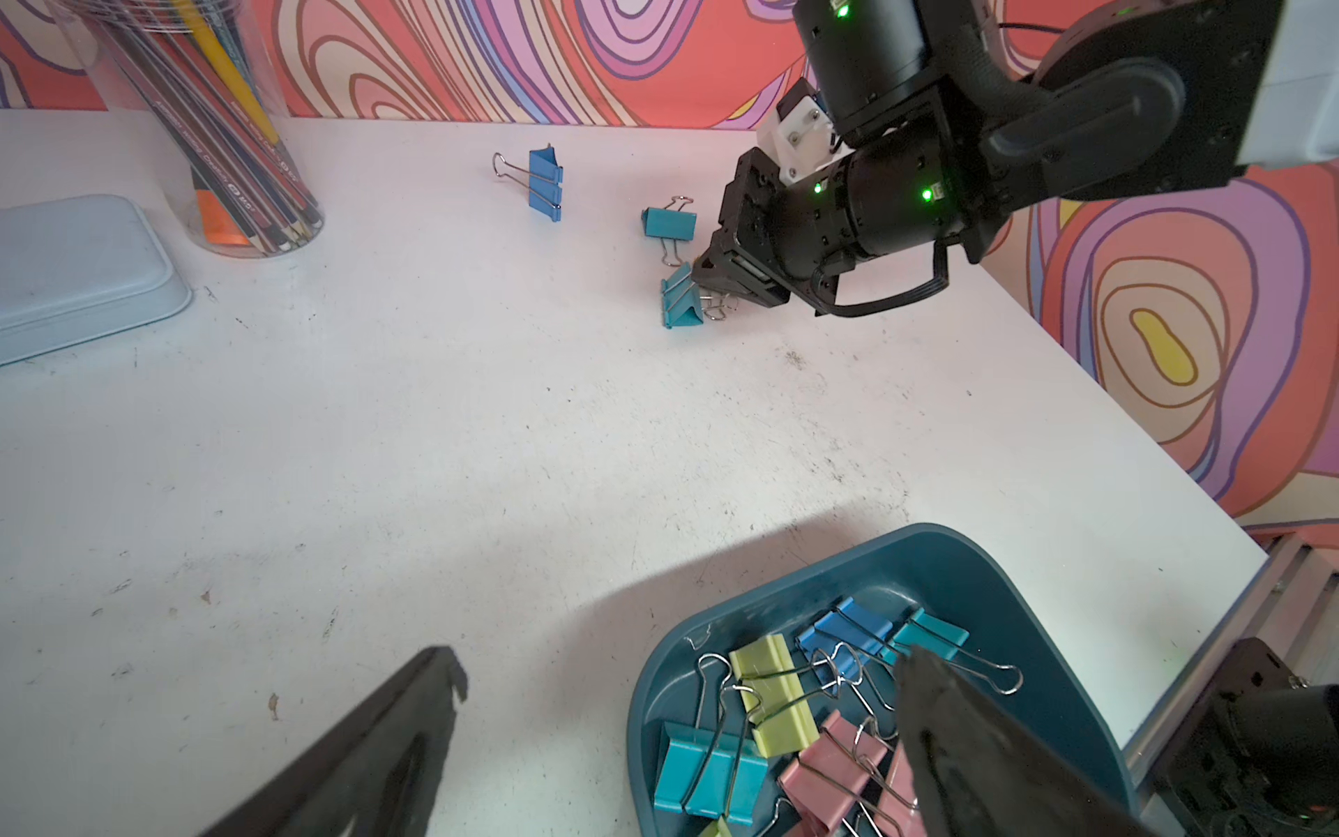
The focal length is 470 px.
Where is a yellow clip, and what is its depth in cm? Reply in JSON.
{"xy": [788, 734], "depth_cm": 23.7}
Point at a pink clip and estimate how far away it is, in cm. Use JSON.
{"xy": [825, 771], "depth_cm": 24.2}
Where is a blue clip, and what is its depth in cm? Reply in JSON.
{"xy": [681, 298], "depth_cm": 40.9}
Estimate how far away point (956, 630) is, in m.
0.300
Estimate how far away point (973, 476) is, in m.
0.411
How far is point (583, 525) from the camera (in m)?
0.296
